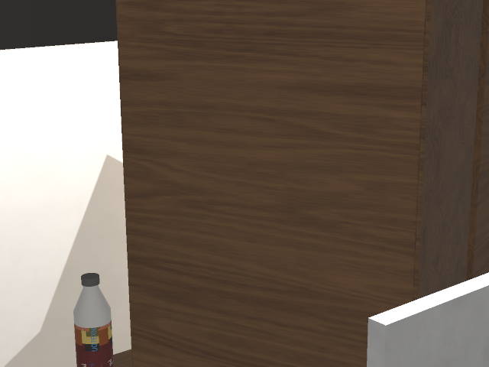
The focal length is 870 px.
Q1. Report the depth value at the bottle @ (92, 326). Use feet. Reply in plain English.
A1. It's 4.7 ft away.

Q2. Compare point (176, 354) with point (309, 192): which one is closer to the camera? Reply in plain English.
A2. It's point (309, 192).

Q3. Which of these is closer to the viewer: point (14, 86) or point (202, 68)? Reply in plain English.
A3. Point (202, 68), I think.

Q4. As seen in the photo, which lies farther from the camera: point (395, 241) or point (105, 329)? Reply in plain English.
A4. Point (105, 329) is farther.

